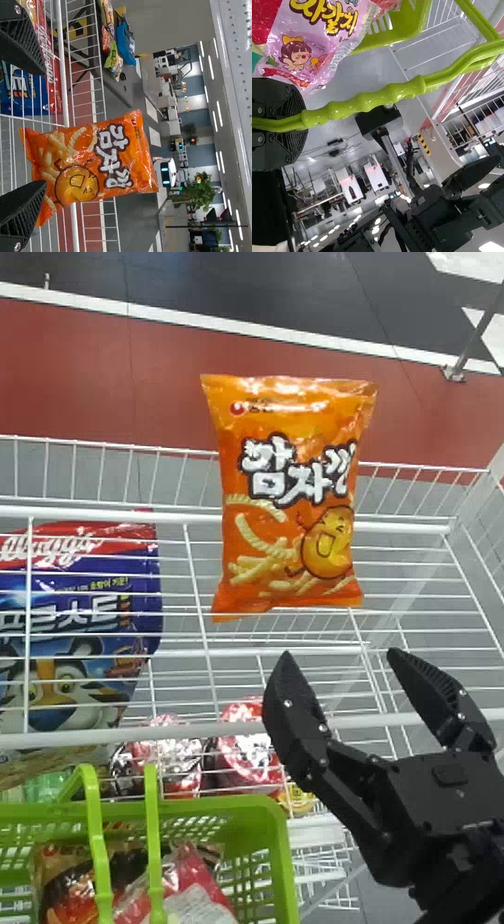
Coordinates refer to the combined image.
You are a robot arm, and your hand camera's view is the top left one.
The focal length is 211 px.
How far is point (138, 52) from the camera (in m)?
2.50
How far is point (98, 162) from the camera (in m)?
0.36
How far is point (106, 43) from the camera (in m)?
1.28
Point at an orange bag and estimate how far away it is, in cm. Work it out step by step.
Position in the image: (92, 164)
Edge pixels: (32, 176), (150, 156)
Apparent size = sqrt((150 - 32)^2 + (176 - 156)^2) = 120 px
True size: about 21.6 cm
Depth = focal length * true size / apparent size = 211 * 21.6 / 120 = 38.0 cm
